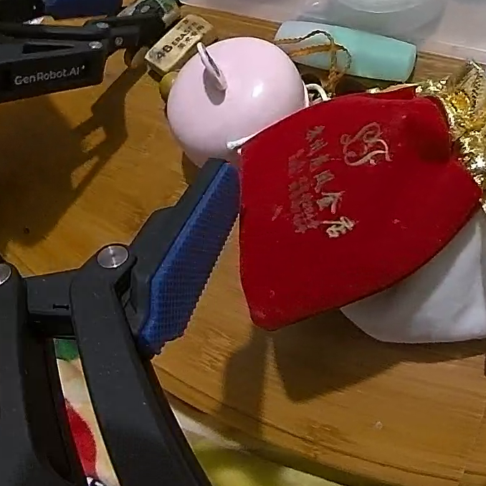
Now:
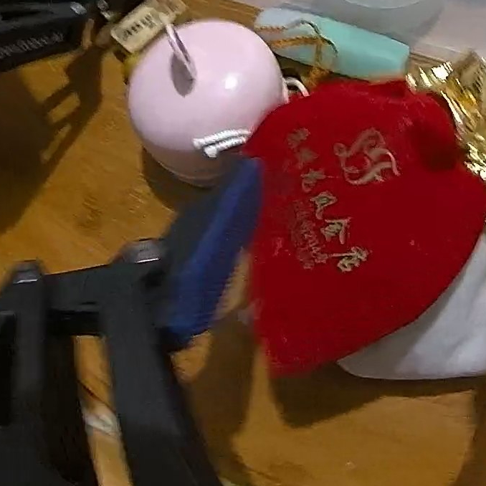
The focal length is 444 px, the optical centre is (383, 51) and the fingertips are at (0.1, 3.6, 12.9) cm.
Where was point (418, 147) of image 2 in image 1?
[411, 139]
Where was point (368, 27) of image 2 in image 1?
[377, 31]
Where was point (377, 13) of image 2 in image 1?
[384, 18]
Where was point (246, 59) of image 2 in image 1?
[269, 69]
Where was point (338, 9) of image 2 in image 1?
[349, 17]
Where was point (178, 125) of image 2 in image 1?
[213, 130]
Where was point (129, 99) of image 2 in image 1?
[168, 112]
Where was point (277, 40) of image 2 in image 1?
[295, 50]
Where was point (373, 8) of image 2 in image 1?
[380, 14]
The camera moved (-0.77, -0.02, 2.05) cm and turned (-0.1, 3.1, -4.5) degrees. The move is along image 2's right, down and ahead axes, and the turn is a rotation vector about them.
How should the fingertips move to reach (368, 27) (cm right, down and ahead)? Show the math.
Match in image 1: (377, 31)
Lens distortion: too large to triangulate
Estimated depth ≈ 20.0 cm
Right of the camera = (x − centre x) × depth ÷ focal length = (368 − 383) × 20.0 ÷ 444 = -0.7 cm
Down from the camera = (y − centre y) × depth ÷ focal length = (27 − 51) × 20.0 ÷ 444 = -1.1 cm
Offset = (right, down, depth) − fingertips = (-0.7, -1.1, 20.0) − (0.1, 3.6, 12.9) = (-0.8, -4.7, 7.1) cm
Is that point where the fingertips would close? no
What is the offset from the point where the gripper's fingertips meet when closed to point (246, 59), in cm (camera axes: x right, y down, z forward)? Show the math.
Match in image 1: (269, 69)
Lens distortion: small
Without the rotation = (269, 69) rotated by (0.1, -3.1, 4.5) degrees = (242, 58)
Shift in x = 242 − 246 = -4 px, too small to triangulate
Estimated depth ≈ 14.9 cm
Right of the camera ≈ -4.8 cm
Down from the camera ≈ 0.3 cm
Offset = (right, down, depth) − fingertips = (-4.8, 0.3, 14.9) − (0.1, 3.6, 12.9) = (-4.9, -3.3, 2.0) cm
Is that point where the fingertips would close? no
